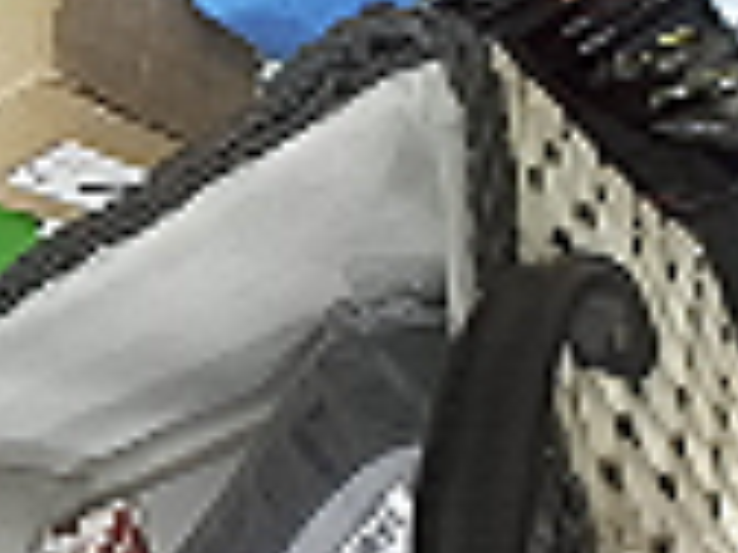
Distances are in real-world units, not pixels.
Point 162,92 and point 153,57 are 2.0 centimetres apart.
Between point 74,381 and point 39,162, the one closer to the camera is point 74,381.
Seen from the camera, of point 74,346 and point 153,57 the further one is point 153,57.
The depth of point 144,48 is 39.5 centimetres.
